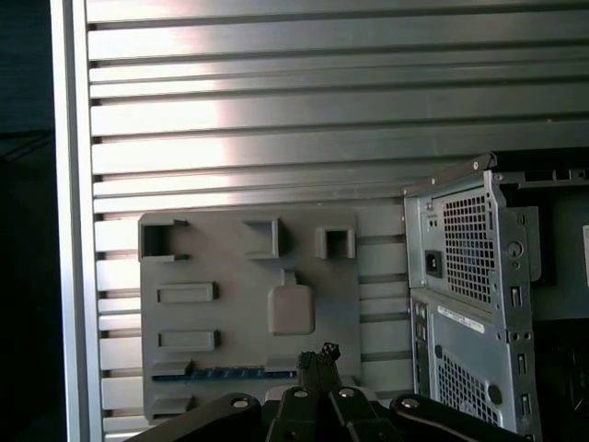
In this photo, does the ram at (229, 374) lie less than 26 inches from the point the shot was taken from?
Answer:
yes
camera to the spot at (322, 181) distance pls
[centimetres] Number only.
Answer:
37.8
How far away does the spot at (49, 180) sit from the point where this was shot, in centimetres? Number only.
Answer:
120.4
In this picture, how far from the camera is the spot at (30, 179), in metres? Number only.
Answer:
1.205
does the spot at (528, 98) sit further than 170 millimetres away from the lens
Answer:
yes
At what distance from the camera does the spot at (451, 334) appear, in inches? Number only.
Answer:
10.9
